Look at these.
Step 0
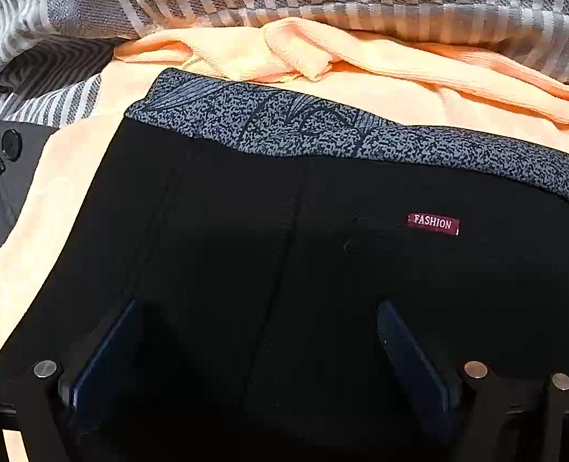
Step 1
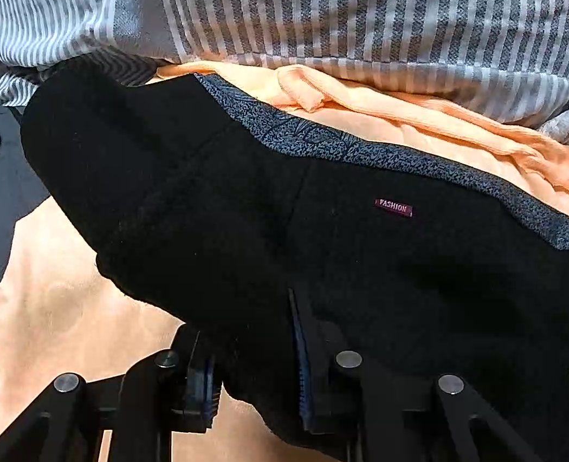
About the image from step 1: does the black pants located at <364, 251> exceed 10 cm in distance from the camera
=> yep
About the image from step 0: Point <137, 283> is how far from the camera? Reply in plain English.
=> That's 12.6 cm.
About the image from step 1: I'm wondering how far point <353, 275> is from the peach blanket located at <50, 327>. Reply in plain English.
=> My estimate is 17.7 cm.
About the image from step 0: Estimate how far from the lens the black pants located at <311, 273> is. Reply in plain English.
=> It's 12.4 cm away.
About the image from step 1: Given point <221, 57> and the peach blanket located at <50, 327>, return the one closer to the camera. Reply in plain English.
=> Pretty sure it's the peach blanket located at <50, 327>.
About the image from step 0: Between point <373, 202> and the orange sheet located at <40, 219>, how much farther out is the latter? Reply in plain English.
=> Close to 2.7 cm.
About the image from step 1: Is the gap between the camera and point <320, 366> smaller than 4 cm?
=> nope
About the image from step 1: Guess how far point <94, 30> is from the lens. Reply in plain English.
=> About 21.2 cm from the camera.
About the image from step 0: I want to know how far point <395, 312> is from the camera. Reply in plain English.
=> I'd estimate 10.5 cm.
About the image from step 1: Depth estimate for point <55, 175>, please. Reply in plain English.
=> I'd say 8.5 cm.
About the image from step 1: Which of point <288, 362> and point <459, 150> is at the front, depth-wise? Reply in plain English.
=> Point <288, 362>.
